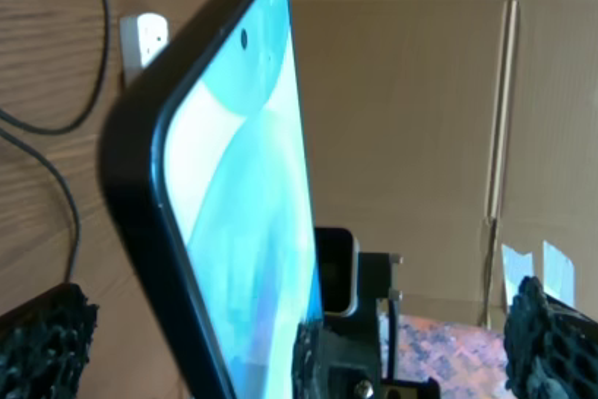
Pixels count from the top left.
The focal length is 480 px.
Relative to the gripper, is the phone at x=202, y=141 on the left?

yes

